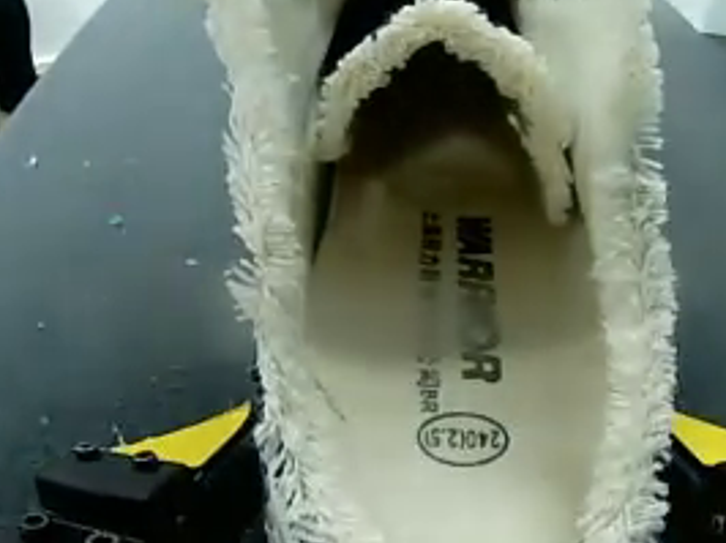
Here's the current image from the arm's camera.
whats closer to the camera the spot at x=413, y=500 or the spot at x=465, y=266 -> The spot at x=413, y=500
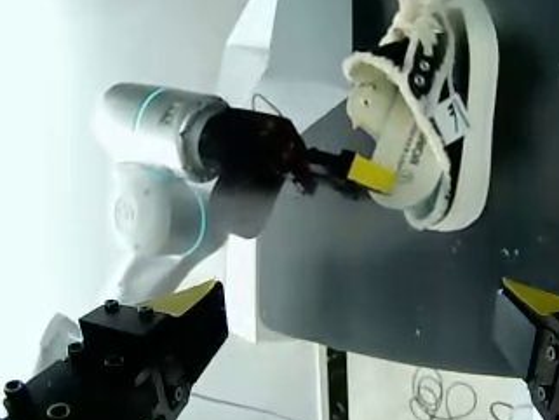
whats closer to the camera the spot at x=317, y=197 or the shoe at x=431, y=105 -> The shoe at x=431, y=105
